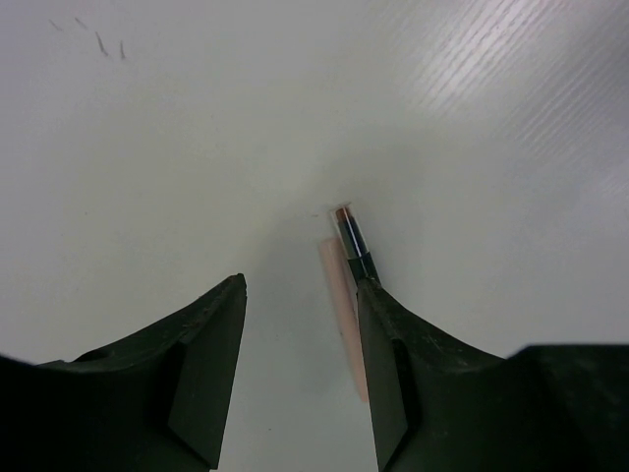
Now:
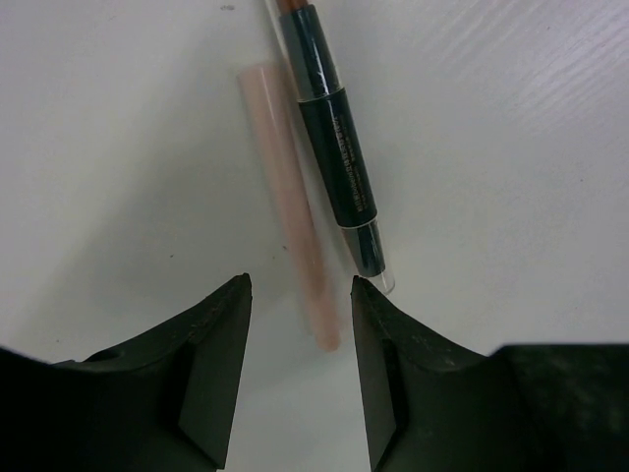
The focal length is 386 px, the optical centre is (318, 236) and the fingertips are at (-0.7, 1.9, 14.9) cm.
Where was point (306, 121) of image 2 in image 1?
[351, 267]
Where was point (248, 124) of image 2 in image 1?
[323, 267]
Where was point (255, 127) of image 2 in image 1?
[326, 268]
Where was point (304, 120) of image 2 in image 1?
[350, 267]
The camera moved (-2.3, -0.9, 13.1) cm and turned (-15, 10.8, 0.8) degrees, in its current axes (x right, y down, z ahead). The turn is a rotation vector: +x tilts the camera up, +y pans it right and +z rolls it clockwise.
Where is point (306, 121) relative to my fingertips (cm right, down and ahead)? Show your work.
Match in image 1: (351, 267)
Lens distortion: small
With the camera's turn undone = (351, 267) rotated by (15, -10.8, -0.8) degrees = (277, 165)
Shift in y = 165 - 121 = 44 px
Pixels from centre = 165 - 236 = -71 px
Depth = (focal length * move down - pixels from centre * move ahead) / shift = (386 * (-0.9) - (-71) * 13.1) / 44 = (-347.4 - (-930.1)) / 44 = 582.7 / 44 = 13.2 cm
Right of the camera = (x - centre x) * depth / focal length = (306 - 318) * 13.2 / 386 = -0.4 cm
Down from the camera = (y - centre y) * depth / focal length = (121 - 236) * 13.2 / 386 = -3.9 cm
Offset = (right, down, depth) - fingertips = (-0.4, -3.9, 13.2) - (-0.7, 1.9, 14.9) = (0.3, -5.8, -1.7) cm
Between the fingers? no
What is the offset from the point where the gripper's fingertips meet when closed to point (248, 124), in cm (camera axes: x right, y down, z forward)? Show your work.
Match in image 1: (323, 267)
Lens distortion: small
With the camera's turn undone = (323, 267) rotated by (15, -10.8, -0.8) degrees = (248, 165)
Shift in y = 165 - 124 = 41 px
Pixels from centre = 165 - 236 = -71 px
Depth = (focal length * move down - pixels from centre * move ahead) / shift = (386 * (-0.9) - (-71) * 13.1) / 41 = (-347.4 - (-930.1)) / 41 = 582.7 / 41 = 14.2 cm
Right of the camera = (x - centre x) * depth / focal length = (248 - 318) * 14.2 / 386 = -2.6 cm
Down from the camera = (y - centre y) * depth / focal length = (124 - 236) * 14.2 / 386 = -4.1 cm
Offset = (right, down, depth) - fingertips = (-2.6, -4.1, 14.2) - (-0.7, 1.9, 14.9) = (-1.9, -6.0, -0.7) cm
Between the fingers? no
